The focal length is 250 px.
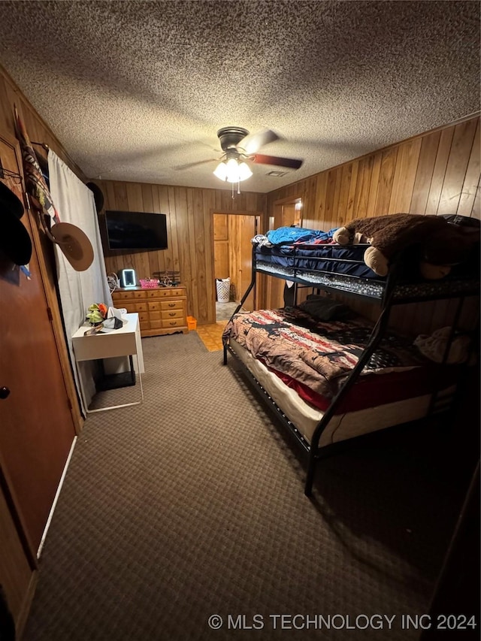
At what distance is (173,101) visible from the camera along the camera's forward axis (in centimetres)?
166

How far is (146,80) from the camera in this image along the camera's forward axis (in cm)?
144

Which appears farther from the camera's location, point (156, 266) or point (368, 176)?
point (156, 266)

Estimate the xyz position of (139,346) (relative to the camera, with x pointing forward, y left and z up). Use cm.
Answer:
(271, 111, -28)

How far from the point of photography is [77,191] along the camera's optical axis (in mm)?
2539

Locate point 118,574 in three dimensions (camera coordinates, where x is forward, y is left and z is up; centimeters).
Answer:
(118, 58, -121)

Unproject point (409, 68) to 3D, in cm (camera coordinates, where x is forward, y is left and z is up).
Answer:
(134, -92, 137)

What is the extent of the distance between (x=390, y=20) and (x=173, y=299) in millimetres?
3628

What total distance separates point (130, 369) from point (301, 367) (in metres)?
2.14

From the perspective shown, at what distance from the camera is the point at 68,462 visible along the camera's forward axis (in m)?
1.78

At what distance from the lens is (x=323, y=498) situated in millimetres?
1544

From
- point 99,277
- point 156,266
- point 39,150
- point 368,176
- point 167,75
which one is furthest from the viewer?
point 156,266

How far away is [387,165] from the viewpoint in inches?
96.6

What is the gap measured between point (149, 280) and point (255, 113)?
3016mm

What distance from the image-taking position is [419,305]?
7.50 ft

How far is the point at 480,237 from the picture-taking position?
115cm

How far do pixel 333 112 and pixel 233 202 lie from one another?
2.85 meters

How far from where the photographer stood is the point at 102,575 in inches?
46.3

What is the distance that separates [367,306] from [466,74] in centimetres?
189

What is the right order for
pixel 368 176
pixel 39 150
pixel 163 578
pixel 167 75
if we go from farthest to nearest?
1. pixel 368 176
2. pixel 39 150
3. pixel 167 75
4. pixel 163 578

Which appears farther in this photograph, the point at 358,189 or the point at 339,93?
the point at 358,189

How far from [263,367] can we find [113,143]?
2.55m

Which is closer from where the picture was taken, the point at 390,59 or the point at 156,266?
the point at 390,59
